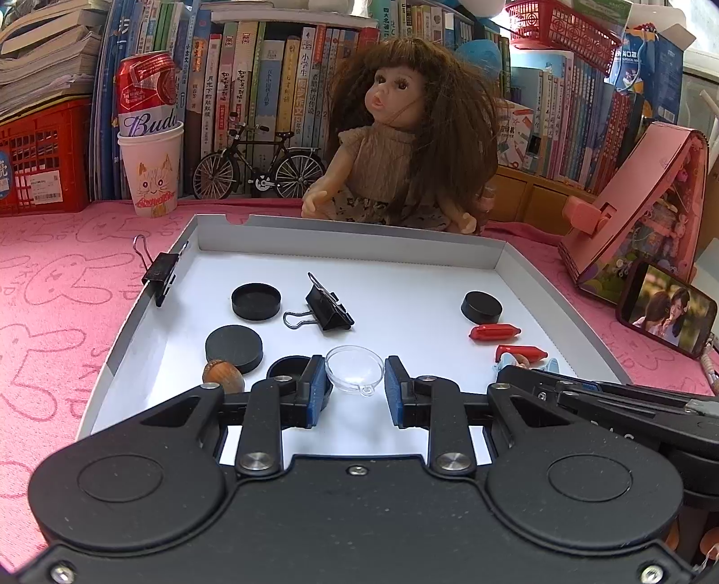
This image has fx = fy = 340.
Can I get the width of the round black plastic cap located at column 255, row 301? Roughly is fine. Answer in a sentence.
The estimated width of the round black plastic cap located at column 255, row 301 is 3 cm.
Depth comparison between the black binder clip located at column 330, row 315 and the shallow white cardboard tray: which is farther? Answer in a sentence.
Of the black binder clip located at column 330, row 315 and the shallow white cardboard tray, the more remote from the camera is the shallow white cardboard tray.
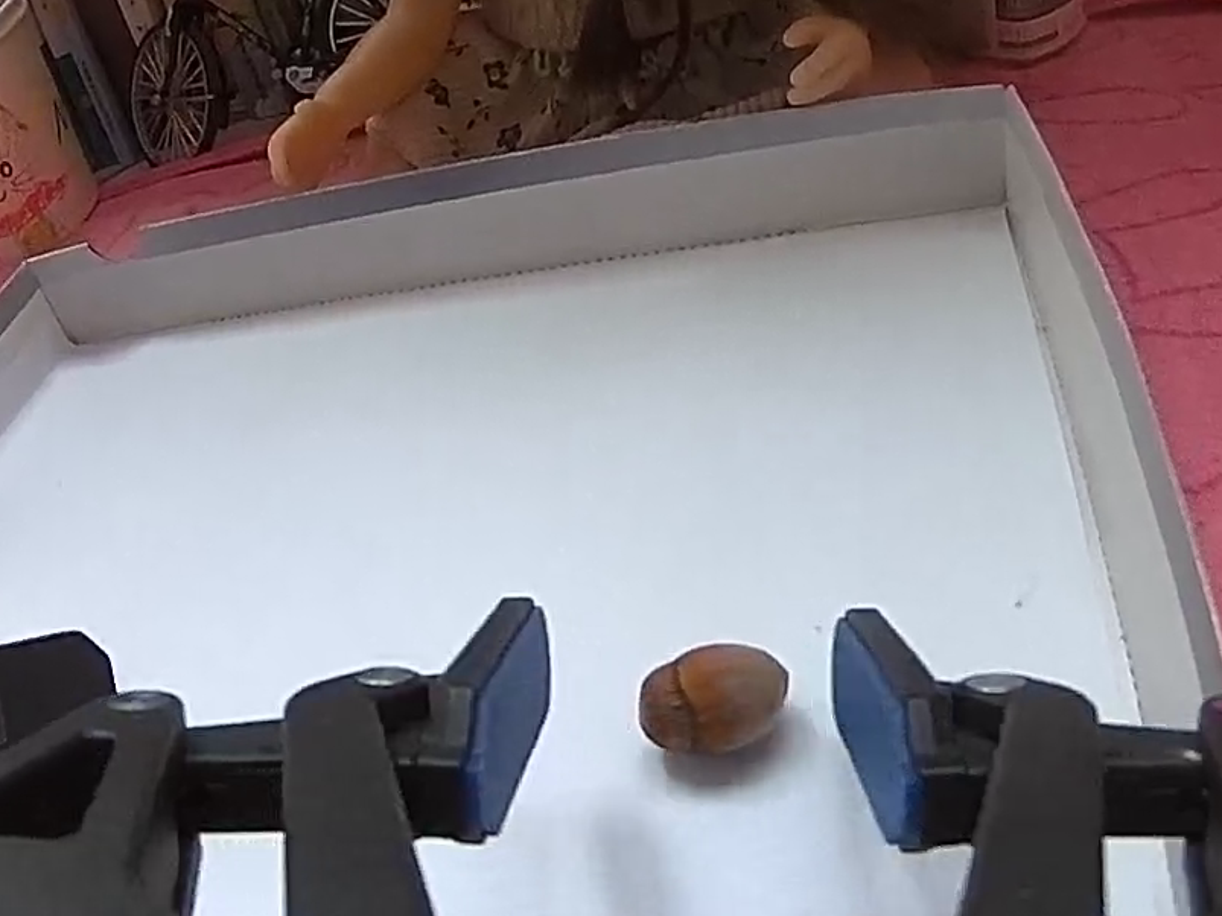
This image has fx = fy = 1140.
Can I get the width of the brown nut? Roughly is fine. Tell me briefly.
The estimated width of the brown nut is 2 cm.
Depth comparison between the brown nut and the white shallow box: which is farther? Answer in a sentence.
Of the brown nut and the white shallow box, the more remote from the camera is the white shallow box.
